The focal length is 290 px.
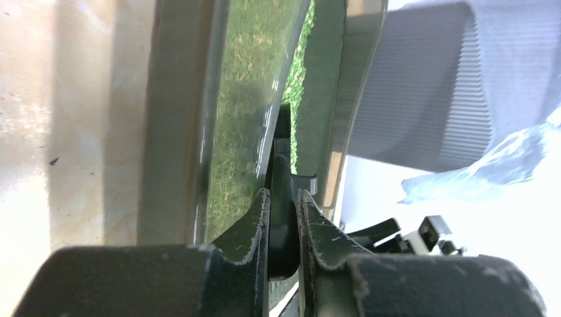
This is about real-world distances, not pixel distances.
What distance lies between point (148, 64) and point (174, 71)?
35 millimetres

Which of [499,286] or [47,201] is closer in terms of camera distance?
[499,286]

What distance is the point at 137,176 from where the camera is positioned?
18.4 cm

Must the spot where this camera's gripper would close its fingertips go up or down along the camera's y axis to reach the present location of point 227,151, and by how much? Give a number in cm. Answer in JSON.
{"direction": "up", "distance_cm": 2.3}

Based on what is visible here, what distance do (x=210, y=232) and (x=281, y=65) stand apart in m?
0.102

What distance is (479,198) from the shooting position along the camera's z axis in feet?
1.121

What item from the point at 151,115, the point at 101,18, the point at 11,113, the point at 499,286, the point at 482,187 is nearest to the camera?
the point at 499,286

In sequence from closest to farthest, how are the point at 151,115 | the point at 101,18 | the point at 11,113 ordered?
the point at 11,113 < the point at 101,18 < the point at 151,115

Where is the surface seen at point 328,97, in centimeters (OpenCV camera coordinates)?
(5.5, -7.8, 36.5)

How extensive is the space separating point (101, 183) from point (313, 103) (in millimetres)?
267

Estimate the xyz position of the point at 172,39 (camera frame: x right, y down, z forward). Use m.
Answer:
(-0.065, -0.068, 0.162)

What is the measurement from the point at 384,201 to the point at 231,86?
2.684 ft

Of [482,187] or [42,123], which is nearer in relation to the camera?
[42,123]

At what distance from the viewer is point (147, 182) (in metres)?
0.181

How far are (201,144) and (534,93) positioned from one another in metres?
0.330

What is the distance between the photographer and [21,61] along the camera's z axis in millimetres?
122

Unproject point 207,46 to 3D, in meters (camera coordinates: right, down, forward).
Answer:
(-0.038, -0.055, 0.138)

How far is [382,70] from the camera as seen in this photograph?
0.365 meters

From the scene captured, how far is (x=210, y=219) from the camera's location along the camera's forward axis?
0.498 feet

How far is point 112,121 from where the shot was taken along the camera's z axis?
163 millimetres

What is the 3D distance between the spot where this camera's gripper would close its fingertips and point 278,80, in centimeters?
6.8

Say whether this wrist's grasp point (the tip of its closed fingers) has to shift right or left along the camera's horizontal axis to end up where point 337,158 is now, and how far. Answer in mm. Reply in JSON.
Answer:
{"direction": "right", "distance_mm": 63}

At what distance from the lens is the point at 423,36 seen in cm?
34.5

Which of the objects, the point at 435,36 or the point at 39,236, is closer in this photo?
the point at 39,236

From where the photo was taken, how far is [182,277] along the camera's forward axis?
0.033 meters

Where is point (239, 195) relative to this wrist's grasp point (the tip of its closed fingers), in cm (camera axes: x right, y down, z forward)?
(-2.6, 0.1, 1.3)

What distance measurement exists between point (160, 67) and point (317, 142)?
230 millimetres
